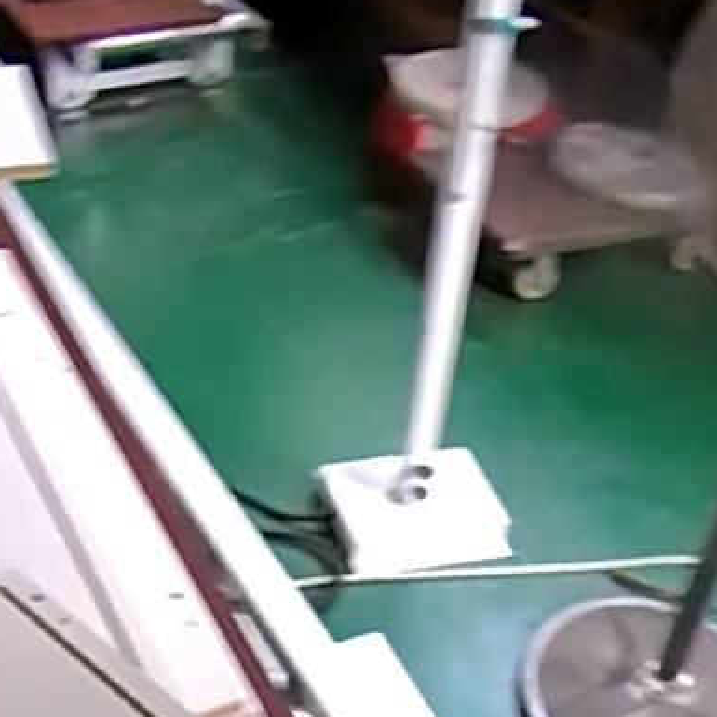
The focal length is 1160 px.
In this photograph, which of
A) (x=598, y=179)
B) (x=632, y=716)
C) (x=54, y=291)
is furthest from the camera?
(x=598, y=179)

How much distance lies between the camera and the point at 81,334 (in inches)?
55.98

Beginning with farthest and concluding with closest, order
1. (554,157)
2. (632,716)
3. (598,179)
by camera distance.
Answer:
(598,179)
(554,157)
(632,716)

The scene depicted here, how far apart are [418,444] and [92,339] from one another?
0.710 meters

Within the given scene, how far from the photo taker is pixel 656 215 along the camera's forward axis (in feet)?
8.444

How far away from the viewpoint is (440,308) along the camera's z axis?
5.900ft

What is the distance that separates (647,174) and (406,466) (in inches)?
42.75

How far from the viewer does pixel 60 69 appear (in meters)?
2.778

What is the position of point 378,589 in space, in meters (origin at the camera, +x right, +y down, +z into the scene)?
(0.034, 0.384, 1.918)

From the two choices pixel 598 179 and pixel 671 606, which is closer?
pixel 671 606

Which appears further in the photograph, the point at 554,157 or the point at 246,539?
the point at 554,157

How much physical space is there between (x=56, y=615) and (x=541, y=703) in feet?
3.810

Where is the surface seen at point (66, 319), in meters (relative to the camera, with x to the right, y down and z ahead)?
(-0.357, -0.048, 1.405)

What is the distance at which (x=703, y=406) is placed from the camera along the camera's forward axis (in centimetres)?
235.4

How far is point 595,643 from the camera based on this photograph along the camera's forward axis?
1805 millimetres

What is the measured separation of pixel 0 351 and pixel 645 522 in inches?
64.88

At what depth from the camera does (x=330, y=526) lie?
78.37 inches

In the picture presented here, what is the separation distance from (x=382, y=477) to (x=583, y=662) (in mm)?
459

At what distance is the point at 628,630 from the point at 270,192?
4.093 feet

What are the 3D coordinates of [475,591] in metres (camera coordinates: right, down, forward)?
(0.194, 0.385, 1.914)

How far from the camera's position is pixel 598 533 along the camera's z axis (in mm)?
2454

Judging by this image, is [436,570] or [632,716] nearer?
[632,716]

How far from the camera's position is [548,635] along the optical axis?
1.821m
